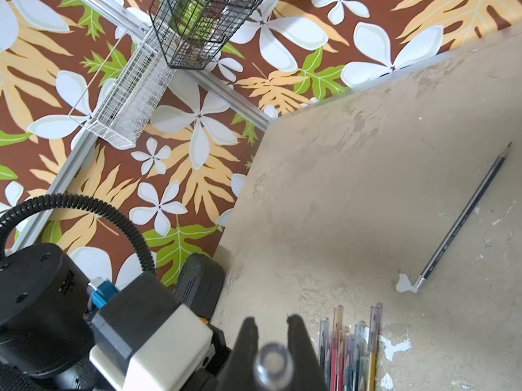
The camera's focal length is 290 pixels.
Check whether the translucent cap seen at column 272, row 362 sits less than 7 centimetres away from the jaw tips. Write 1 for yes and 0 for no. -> 1
